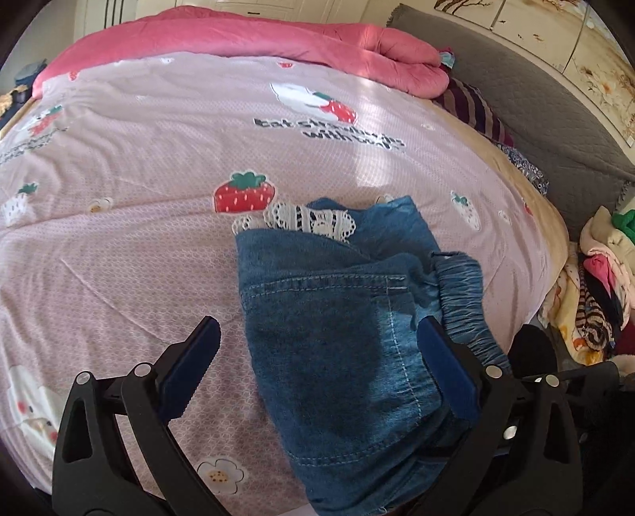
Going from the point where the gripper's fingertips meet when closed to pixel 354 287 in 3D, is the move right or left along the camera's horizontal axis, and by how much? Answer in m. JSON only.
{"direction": "right", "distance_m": 0.020}

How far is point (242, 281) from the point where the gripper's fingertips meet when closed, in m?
0.05

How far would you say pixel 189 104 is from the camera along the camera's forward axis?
0.906 feet

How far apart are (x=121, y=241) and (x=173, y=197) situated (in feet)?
0.21

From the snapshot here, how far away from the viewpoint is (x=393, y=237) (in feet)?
0.63

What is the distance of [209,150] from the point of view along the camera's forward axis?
0.23 metres

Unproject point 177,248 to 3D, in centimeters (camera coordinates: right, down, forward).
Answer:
(-10.6, -0.4, 16.4)

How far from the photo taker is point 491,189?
401 mm

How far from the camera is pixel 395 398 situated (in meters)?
0.10

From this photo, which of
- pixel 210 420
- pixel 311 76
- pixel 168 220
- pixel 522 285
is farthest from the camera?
pixel 311 76

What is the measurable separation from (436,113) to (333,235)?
79.2cm

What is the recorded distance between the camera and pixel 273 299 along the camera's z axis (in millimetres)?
121

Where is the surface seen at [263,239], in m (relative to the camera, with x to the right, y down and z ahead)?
(-0.031, -0.008, 0.138)

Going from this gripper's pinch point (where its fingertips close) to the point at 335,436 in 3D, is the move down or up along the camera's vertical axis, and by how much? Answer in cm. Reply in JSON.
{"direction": "down", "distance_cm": 5.1}

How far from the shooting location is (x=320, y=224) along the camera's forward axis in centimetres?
15.7

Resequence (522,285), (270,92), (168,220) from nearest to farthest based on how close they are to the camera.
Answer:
(168,220) < (522,285) < (270,92)

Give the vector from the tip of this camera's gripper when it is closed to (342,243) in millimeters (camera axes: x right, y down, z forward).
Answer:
(16, -40, 17)

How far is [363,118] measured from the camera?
15.29 inches

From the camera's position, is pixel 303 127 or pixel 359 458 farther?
pixel 303 127

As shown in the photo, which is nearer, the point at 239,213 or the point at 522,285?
the point at 239,213

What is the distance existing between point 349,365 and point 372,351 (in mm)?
13

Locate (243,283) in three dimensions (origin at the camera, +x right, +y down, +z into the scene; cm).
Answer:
(-4.1, 1.7, 13.1)

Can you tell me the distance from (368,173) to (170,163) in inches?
9.01

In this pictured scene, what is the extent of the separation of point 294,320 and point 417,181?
0.28m

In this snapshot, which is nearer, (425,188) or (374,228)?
(374,228)

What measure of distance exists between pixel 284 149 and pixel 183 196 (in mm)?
131

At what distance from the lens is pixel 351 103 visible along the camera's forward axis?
41.2cm
